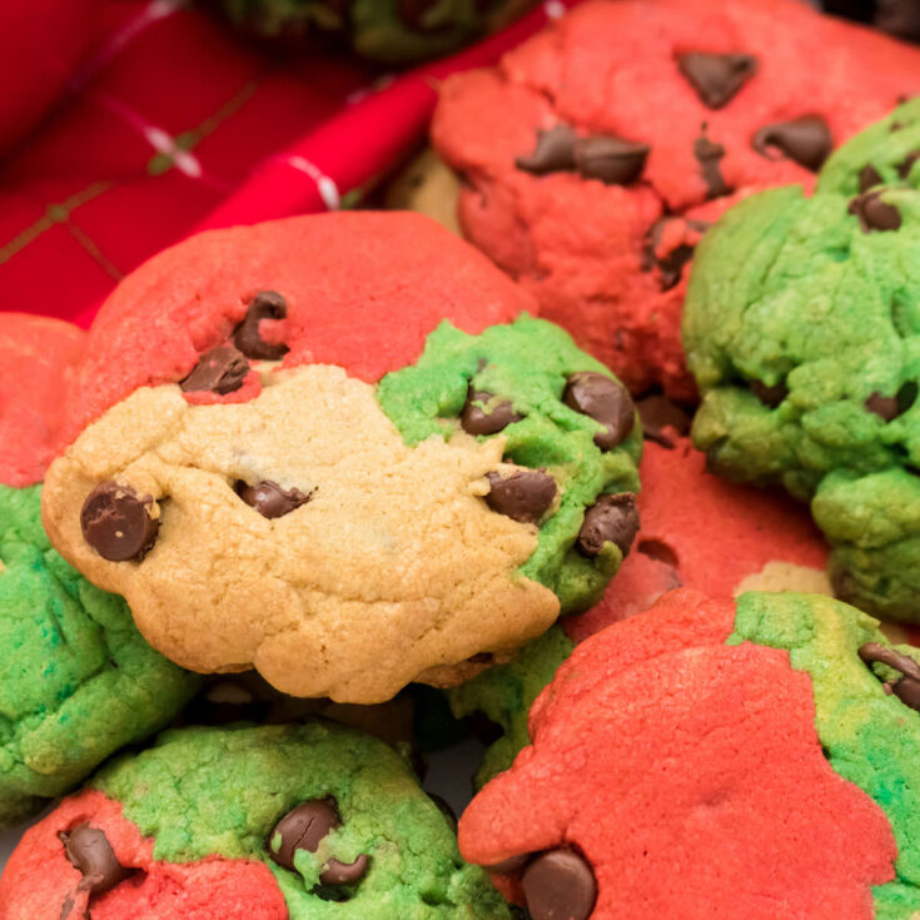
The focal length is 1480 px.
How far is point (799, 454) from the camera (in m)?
0.20
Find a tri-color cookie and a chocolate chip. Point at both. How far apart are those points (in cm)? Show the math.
Tri-color cookie: at (339, 458), depth ≈ 18.3 cm
Chocolate chip: at (311, 839), depth ≈ 18.5 cm
Difference across the image ≈ 4.7 cm
Depth difference = 18.5 − 18.3 = 0.2 cm
Distance = √(difference across the image² + depth difference²) = √(4.7² + 0.2²) = 4.7 cm
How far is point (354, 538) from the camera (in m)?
0.18
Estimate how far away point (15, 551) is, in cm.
19.8
